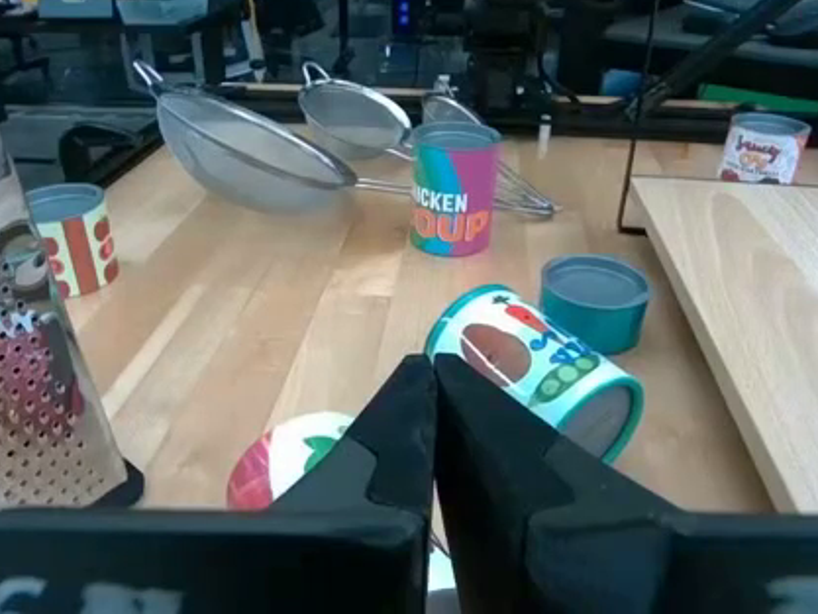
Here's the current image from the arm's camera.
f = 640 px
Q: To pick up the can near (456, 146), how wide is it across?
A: 5.8 cm.
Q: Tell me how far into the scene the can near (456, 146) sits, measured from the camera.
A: 45.4 cm.
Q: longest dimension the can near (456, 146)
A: 9.6 cm.
